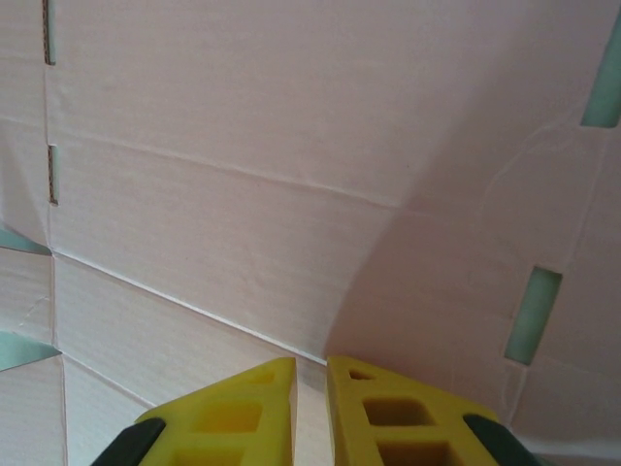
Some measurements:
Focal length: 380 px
Give the depth of the spot at [81, 430] relative to the camera. No need to be exact. 6 inches.
Give the depth of the spot at [505, 134] relative to the camera. No need to be exact. 3 inches.
Give the depth of the spot at [193, 38] relative to the camera. No need to be exact. 4 inches.
Give the depth of the spot at [163, 395] relative to the camera. No need to be exact. 5 inches.
Give the depth of the spot at [159, 303] relative to the camera. No need to be exact. 5 inches.
Give the depth of the spot at [445, 23] relative to the camera. No need to be exact. 3 inches.
